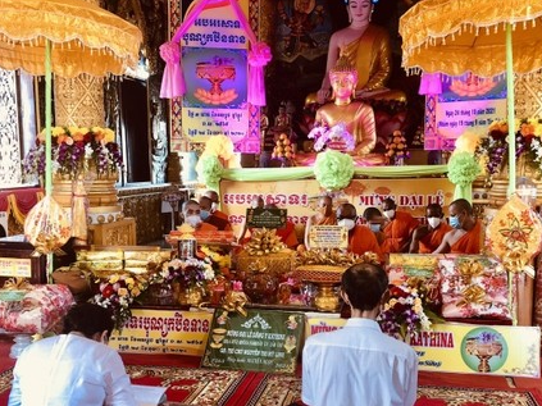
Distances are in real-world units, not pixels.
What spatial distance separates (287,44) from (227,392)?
11.1 metres

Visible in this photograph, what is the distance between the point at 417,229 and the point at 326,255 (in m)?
1.68

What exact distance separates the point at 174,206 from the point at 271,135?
112 inches

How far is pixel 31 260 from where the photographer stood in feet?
16.3

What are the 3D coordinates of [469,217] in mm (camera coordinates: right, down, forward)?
(1940, 137, 5417)

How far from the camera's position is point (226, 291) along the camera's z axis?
4806 millimetres

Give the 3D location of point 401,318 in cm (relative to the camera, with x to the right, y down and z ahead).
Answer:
(100, 88, 423)

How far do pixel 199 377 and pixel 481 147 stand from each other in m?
3.38

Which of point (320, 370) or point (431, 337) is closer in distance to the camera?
point (320, 370)

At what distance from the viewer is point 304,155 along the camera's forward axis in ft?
32.9

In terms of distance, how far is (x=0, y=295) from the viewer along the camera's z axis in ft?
14.3

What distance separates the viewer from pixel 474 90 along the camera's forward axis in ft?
26.5

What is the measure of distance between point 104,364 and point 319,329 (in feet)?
8.58

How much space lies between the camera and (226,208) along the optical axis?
8.29 m

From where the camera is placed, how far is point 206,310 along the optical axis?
4.65 metres

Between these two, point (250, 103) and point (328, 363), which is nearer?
point (328, 363)

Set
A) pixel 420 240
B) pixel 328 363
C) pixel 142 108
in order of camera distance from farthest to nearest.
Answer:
1. pixel 142 108
2. pixel 420 240
3. pixel 328 363

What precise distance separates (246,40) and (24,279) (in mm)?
6519

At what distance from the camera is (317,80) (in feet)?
45.1

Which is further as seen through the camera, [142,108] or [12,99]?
[142,108]

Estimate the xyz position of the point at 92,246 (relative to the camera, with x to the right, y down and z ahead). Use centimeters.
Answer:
(-172, 42, 528)

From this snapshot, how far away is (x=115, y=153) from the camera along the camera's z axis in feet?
22.8

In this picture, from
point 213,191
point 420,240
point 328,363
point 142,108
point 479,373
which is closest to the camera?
point 328,363
